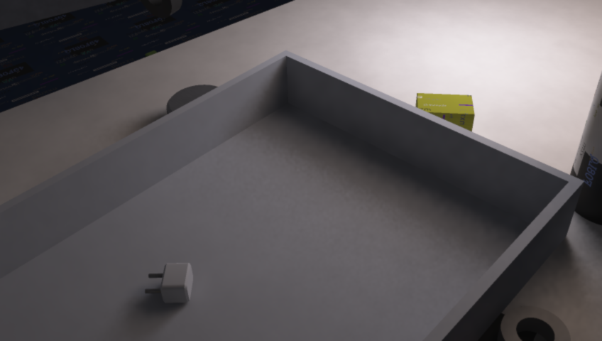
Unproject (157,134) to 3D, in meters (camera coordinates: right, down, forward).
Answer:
(-0.159, -0.040, 0.721)

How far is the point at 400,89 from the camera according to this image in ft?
2.948

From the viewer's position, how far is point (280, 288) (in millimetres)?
626

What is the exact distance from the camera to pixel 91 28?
254.9 cm

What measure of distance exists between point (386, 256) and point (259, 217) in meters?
0.145

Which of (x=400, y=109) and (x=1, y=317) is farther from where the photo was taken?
(x=400, y=109)

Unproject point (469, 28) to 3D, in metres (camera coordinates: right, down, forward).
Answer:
(0.268, -0.225, 1.032)

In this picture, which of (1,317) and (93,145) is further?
(93,145)

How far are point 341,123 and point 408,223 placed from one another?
7.24 inches

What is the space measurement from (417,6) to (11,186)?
27.60 inches

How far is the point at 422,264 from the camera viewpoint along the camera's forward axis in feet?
2.114

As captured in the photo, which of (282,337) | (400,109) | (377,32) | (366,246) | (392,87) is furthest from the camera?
(377,32)

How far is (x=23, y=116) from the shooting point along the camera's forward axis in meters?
0.872

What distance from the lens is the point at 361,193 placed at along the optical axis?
28.70 inches

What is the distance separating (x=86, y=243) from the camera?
68.0 centimetres

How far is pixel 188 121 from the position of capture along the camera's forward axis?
74.9 cm

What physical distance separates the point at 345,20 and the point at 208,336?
64.1 centimetres
